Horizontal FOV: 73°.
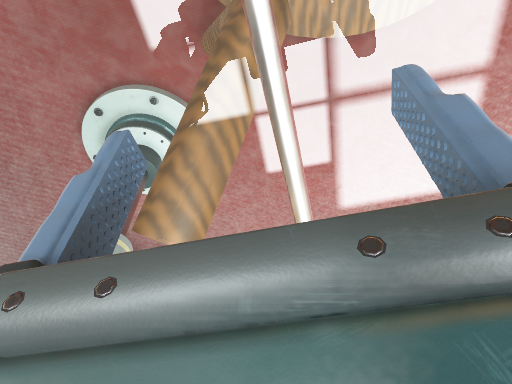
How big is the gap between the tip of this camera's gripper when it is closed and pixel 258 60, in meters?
0.029

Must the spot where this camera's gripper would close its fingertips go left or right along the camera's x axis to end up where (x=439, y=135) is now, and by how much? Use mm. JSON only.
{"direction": "right", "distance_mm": 52}

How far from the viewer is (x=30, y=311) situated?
0.067 meters

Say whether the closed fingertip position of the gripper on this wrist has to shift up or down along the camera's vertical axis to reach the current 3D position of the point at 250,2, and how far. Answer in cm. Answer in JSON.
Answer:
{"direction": "up", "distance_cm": 4.5}

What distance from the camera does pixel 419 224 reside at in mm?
60

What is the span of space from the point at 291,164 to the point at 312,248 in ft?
0.427

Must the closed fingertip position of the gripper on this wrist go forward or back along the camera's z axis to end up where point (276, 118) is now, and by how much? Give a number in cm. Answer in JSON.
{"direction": "forward", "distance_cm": 2.3}

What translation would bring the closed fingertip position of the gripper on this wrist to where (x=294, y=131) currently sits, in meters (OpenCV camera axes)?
(0.019, -0.001, 0.030)

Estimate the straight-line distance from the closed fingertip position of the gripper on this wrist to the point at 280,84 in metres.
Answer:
0.025

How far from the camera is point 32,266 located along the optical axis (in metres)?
0.093

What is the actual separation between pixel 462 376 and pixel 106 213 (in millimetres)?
115

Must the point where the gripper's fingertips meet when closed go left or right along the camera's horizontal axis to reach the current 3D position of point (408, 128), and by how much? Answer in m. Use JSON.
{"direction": "right", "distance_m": 0.055}

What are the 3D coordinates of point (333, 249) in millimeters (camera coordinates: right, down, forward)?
(14, 10, 61)

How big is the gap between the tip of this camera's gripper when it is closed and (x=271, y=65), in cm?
2.7

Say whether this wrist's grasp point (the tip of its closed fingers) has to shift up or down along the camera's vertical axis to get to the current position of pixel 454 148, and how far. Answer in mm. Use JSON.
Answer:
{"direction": "down", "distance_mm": 19}

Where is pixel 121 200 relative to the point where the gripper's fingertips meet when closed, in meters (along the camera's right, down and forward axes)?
(-0.053, 0.034, -0.016)

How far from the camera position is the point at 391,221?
0.062 m

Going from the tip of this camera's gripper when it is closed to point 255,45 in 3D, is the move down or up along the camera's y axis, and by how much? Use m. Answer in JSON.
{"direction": "up", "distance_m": 0.033}

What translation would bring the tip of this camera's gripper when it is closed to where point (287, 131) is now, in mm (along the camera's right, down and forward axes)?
(15, 0, 27)

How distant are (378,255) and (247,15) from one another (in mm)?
122
